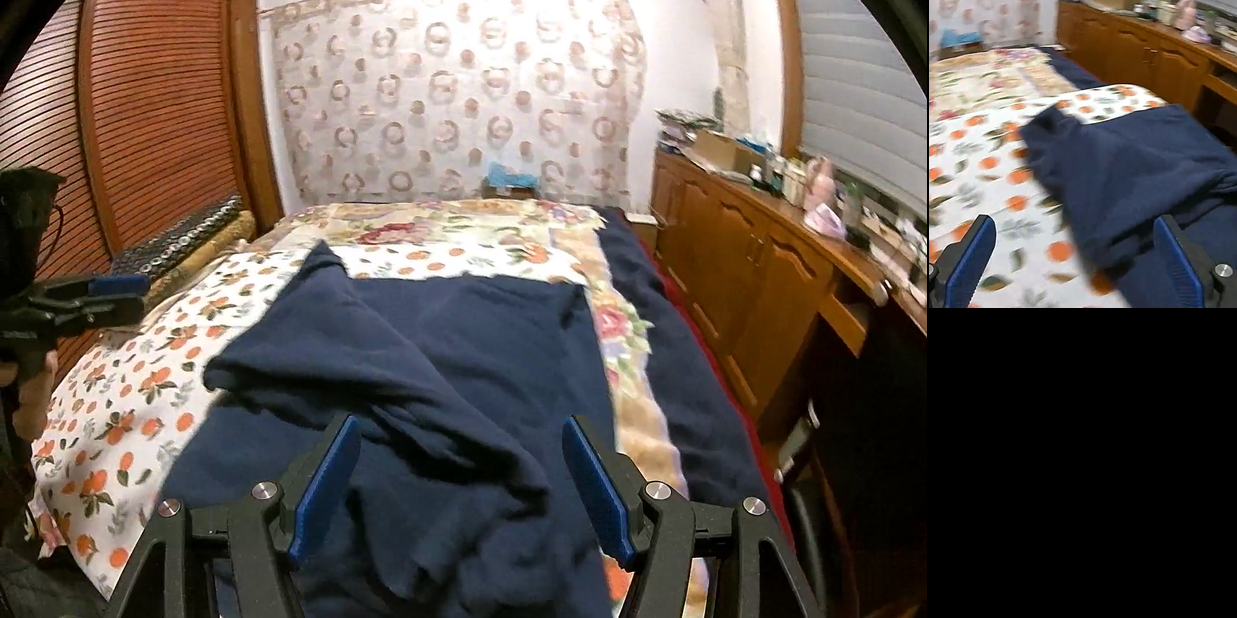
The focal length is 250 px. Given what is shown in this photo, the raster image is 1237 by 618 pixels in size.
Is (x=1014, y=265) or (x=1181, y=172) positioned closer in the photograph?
(x=1014, y=265)

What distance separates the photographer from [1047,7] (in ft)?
6.139

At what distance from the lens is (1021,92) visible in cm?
95.2

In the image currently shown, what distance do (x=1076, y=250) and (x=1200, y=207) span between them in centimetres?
13.7

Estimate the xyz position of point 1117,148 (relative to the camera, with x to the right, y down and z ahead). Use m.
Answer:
(0.034, -0.005, 0.253)

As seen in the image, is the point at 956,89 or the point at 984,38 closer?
the point at 956,89

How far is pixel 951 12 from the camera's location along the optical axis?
1484 millimetres

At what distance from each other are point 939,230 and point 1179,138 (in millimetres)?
320

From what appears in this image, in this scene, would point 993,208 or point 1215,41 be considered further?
point 1215,41

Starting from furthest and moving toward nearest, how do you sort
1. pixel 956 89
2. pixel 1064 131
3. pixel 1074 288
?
pixel 956 89 > pixel 1064 131 > pixel 1074 288

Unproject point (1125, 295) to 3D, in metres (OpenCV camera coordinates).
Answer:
(0.036, 0.119, 0.189)

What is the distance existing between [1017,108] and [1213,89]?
1111 millimetres

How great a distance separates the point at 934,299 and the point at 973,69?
1.211 metres

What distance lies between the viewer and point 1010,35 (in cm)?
183.1

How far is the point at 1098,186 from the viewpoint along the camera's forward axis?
233mm

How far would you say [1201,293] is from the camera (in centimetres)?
6.5

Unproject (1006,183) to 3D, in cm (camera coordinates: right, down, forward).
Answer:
(-8.1, 3.1, 26.3)

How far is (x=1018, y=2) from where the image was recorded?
1.699 m

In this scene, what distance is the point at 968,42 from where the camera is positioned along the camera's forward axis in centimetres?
154.0

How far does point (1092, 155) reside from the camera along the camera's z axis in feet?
0.827

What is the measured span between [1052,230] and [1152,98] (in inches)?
12.73

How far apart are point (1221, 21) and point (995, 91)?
1446mm

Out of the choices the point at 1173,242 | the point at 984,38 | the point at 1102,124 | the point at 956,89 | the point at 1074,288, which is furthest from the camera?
the point at 984,38
